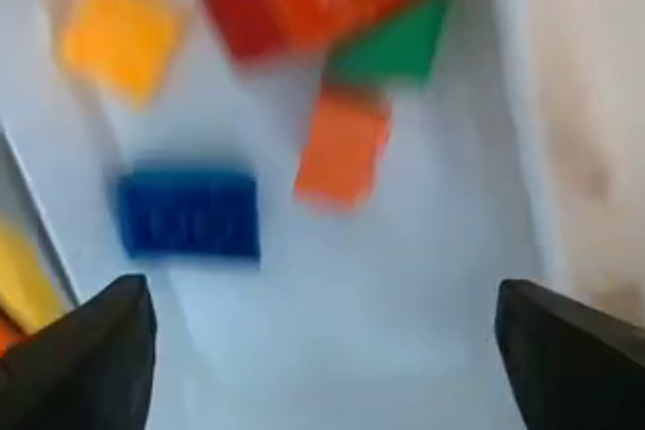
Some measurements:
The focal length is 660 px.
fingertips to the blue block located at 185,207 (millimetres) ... 123
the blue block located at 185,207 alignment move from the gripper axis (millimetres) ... left by 42, down by 27
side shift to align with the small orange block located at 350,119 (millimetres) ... right by 11
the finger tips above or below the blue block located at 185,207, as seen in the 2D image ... below
